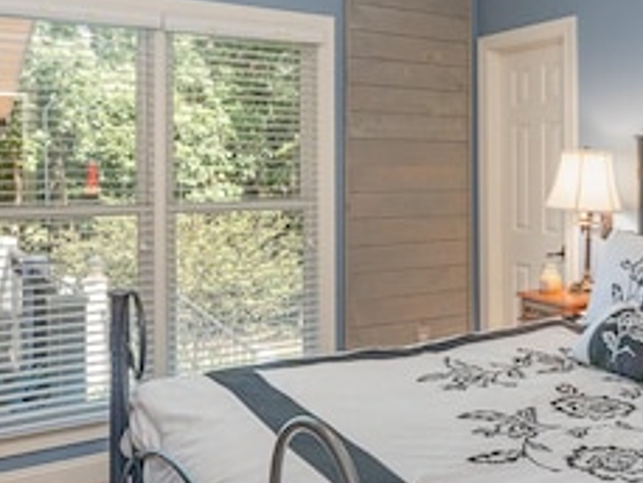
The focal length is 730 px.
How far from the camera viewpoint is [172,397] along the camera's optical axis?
2.03 m

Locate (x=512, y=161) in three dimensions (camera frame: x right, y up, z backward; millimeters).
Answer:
(1139, 472, -4137)

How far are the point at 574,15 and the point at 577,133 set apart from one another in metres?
0.60

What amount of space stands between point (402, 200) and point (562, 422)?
2.42 metres

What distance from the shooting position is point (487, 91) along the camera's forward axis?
163 inches

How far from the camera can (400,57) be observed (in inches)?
157

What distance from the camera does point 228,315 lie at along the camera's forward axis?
3.75m

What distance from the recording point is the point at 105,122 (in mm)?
3443

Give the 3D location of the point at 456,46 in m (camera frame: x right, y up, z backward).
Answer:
(0.81, 1.14, -4.13)

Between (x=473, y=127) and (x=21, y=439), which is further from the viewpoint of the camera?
(x=473, y=127)

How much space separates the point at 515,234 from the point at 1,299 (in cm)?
259

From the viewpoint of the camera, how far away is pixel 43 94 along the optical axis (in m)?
3.32

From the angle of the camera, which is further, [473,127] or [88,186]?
[473,127]

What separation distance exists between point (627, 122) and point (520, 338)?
1326 mm

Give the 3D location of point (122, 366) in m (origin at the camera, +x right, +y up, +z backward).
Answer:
(-0.53, -0.34, -2.19)

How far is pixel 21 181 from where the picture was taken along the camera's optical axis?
10.9 ft

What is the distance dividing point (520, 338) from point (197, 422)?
1261 mm

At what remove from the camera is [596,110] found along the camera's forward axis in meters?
3.40

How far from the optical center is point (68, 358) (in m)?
3.42

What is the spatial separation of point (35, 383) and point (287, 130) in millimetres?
1627
